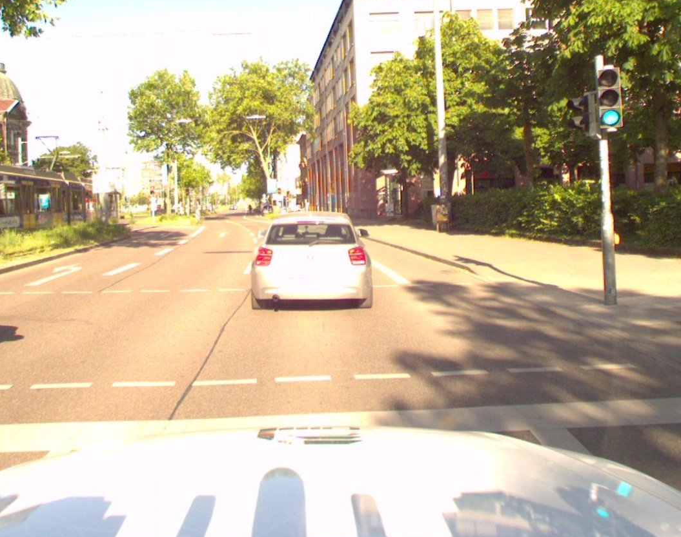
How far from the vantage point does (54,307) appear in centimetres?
1000

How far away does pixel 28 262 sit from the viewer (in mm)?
17048

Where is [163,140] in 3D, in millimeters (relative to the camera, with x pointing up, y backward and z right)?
(11269, -53628, -15772)

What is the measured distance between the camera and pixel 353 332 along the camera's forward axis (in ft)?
25.7

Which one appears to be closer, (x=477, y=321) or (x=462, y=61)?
(x=477, y=321)

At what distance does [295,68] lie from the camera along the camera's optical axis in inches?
2896

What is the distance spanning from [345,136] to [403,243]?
125 feet

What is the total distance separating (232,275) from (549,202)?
34.2 feet

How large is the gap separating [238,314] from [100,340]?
7.01 ft

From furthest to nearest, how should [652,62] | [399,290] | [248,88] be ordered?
1. [248,88]
2. [652,62]
3. [399,290]

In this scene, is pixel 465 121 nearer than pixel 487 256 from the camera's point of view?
No

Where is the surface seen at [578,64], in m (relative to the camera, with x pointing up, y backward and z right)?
(5.36, -16.43, 6.24)

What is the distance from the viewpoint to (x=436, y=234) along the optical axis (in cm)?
2637

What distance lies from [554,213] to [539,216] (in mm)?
1053

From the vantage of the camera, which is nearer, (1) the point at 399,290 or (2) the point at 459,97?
(1) the point at 399,290

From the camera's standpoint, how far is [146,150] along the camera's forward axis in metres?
51.4

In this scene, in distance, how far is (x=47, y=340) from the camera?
749cm

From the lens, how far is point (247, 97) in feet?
224

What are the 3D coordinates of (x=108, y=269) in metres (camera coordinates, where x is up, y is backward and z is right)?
(-0.01, -15.73, -5.96)

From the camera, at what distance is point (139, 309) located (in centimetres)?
965

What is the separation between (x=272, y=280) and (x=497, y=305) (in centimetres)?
348

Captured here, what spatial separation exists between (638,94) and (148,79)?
43071 millimetres

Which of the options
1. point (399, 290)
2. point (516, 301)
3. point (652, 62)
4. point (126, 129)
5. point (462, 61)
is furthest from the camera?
point (126, 129)
